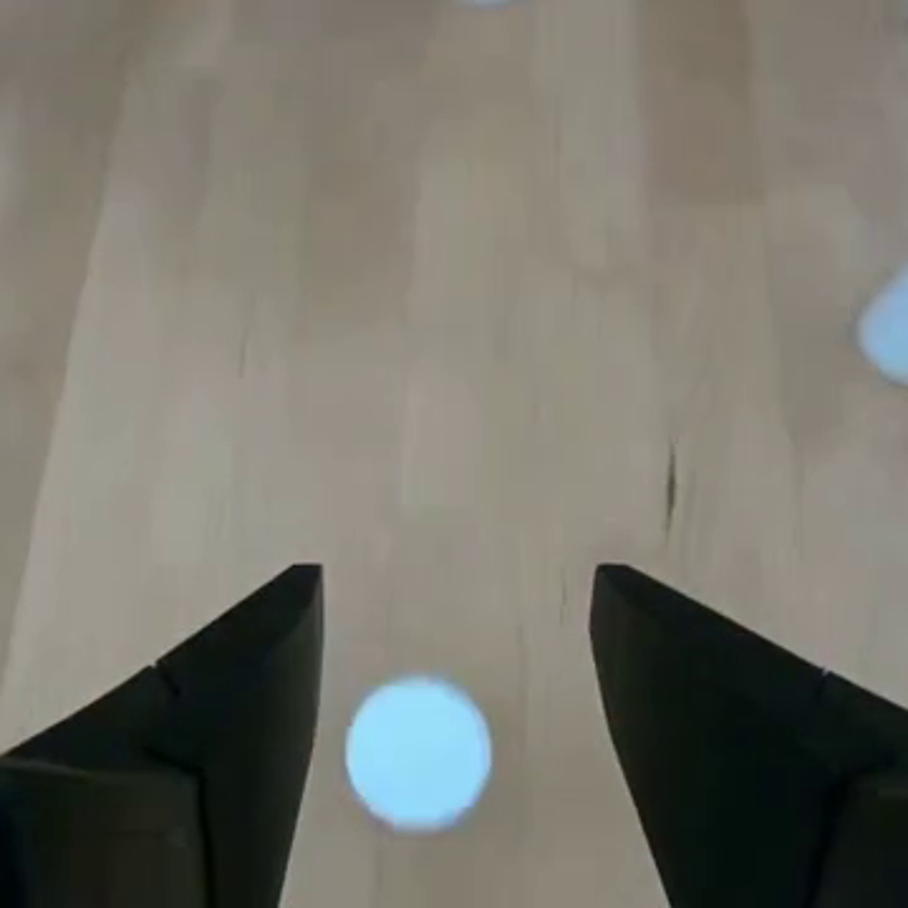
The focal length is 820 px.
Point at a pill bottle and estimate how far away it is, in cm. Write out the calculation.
Position in the image: (419, 752)
Edge pixels: (417, 674), (417, 831)
Apparent size = 831 - 674 = 157 px
True size ≈ 3.7 cm
Distance = focal length * true size / apparent size = 820 * 3.7 / 157 = 19.3 cm
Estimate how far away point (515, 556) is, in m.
0.288
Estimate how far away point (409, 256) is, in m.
0.332
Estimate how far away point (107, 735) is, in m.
0.062
